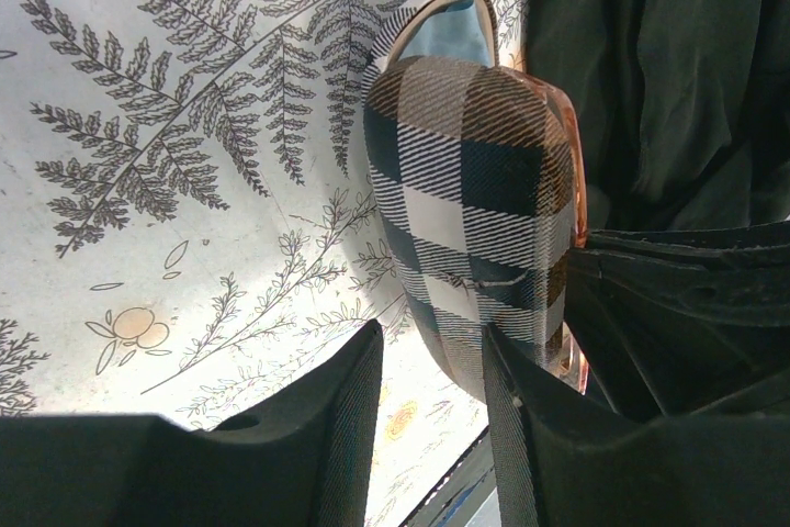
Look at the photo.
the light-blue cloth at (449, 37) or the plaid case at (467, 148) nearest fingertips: The plaid case.
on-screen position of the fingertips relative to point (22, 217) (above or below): Below.
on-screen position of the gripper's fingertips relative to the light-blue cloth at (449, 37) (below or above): Below.
